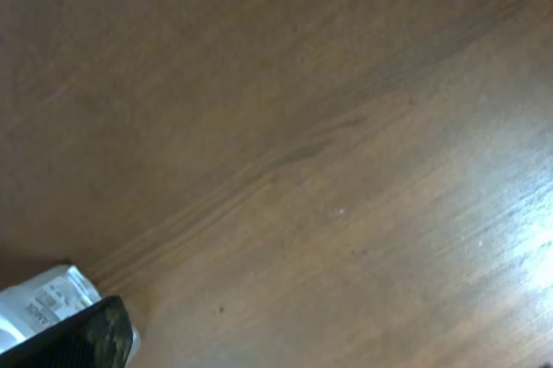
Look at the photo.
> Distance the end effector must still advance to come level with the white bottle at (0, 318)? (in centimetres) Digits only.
15.4
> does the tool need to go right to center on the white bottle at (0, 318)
No.
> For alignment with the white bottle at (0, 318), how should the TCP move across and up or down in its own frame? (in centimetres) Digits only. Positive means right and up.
(-24.3, -15.4)
